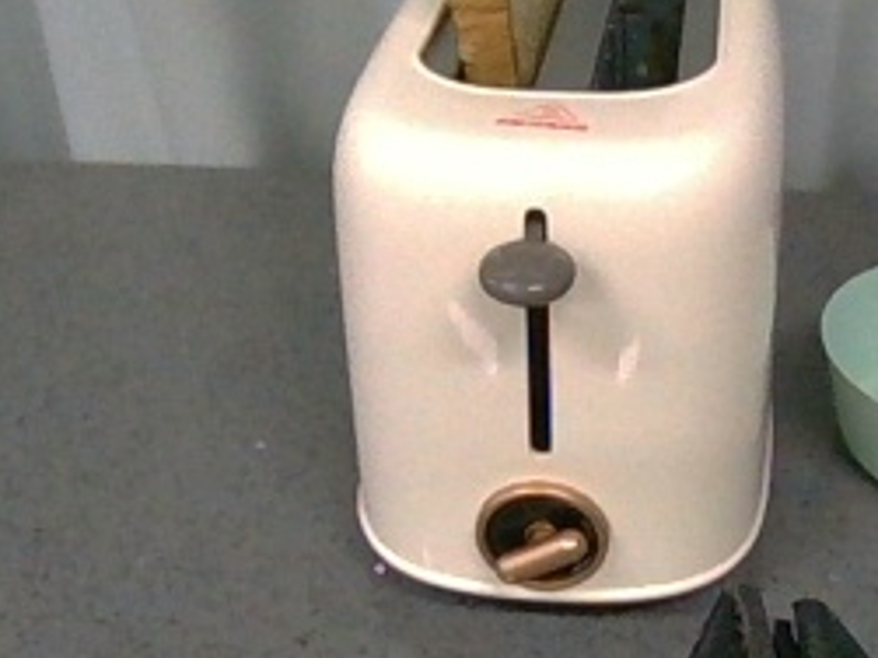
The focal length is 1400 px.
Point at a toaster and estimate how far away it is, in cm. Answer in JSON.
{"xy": [554, 246], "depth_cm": 35.3}
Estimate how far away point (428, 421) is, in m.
0.398
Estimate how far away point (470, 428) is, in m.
0.395
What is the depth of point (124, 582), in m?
0.455
